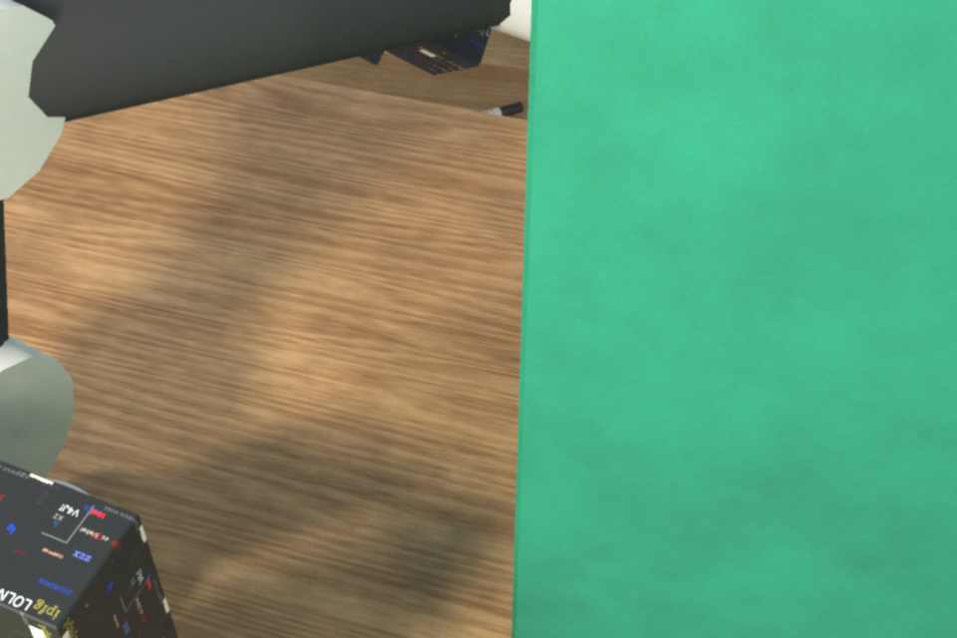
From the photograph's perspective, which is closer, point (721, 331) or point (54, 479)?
point (721, 331)

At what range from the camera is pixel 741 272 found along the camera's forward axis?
42.4 cm

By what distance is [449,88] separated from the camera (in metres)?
2.275

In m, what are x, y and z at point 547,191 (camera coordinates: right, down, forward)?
(0.021, -0.038, 0.420)

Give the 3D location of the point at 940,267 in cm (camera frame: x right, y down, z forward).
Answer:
(13.1, -1.5, 40.2)

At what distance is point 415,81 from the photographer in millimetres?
2287

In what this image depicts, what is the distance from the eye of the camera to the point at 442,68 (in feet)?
3.423

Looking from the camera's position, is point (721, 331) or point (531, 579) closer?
point (721, 331)

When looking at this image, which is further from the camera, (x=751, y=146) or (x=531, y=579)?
(x=531, y=579)

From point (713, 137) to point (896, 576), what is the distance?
21.1 centimetres

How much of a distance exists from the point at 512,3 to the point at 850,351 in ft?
1.320

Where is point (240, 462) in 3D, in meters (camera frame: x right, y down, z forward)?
(-0.162, 0.098, 0.966)

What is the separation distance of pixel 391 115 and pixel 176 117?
0.600ft

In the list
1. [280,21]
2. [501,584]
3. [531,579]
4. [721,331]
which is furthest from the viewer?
[501,584]

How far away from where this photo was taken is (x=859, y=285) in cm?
41.5

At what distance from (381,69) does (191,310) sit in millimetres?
1312

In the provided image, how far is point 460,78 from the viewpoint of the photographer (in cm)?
229.2

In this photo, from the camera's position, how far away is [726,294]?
1.417 ft

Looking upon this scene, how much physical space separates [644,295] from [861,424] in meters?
0.086

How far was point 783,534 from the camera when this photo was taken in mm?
515

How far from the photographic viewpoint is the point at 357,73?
7.548 feet

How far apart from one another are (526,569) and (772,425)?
147mm

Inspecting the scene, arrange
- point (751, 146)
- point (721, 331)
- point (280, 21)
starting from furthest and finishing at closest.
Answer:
point (280, 21) > point (721, 331) > point (751, 146)
